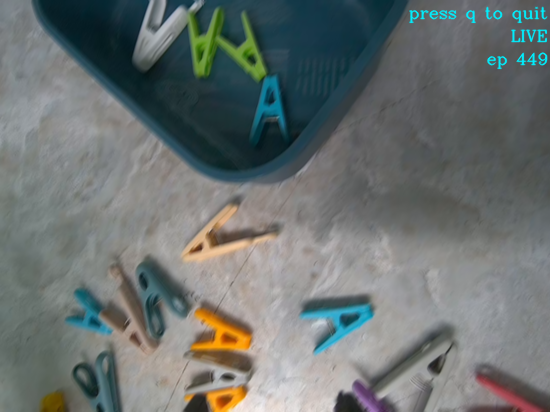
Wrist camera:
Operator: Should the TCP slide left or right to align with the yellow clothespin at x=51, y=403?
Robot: Left, I think.
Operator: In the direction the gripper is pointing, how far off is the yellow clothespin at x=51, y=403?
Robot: About 0.113 metres.
